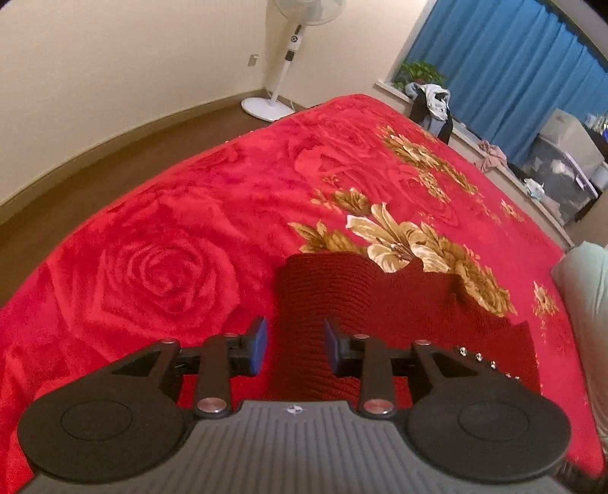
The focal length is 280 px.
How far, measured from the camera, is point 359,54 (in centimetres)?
146.5

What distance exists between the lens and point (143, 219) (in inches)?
11.94

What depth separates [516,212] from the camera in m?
1.069

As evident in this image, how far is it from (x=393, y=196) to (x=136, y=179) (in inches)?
38.86

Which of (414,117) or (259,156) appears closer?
(259,156)

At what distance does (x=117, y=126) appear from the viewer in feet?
3.234

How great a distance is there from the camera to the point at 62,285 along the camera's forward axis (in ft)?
0.695

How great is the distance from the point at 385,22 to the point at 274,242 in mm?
1793

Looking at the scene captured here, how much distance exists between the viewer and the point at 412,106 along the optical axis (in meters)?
1.533

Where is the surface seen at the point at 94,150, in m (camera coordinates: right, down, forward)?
(-0.872, -0.447, 0.933)

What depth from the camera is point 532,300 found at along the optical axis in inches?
22.49

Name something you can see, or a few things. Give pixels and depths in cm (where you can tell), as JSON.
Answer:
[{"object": "blanket", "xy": [171, 247], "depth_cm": 28.9}, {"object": "blue curtain", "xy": [513, 57]}, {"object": "sweater", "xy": [342, 304]}, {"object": "white fan", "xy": [281, 76], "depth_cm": 160.1}]

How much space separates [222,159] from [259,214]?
0.143 metres

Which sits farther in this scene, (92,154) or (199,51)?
(199,51)

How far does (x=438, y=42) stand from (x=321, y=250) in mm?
2438

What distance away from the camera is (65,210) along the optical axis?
0.787 metres

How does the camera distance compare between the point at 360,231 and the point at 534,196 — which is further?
the point at 534,196

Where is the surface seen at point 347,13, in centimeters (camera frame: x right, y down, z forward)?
(31.4, -149.7, 126.3)
